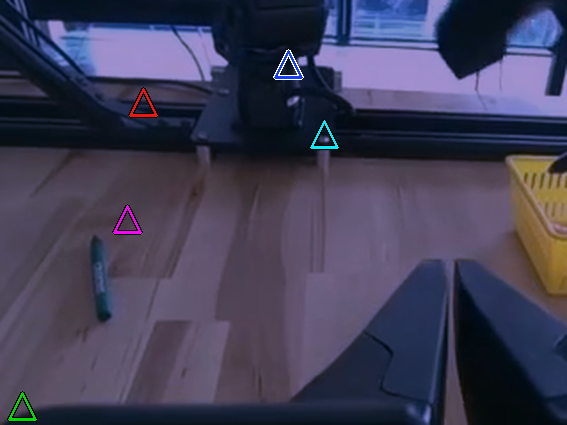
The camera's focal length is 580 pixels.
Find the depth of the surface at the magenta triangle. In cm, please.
46.4 centimetres
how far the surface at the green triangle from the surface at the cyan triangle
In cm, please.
31.5 centimetres
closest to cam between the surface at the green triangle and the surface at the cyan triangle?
The surface at the green triangle
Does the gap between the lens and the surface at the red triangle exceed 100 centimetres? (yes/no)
No
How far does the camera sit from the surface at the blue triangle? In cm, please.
51.6 centimetres
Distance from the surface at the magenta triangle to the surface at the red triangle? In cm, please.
19.5 centimetres
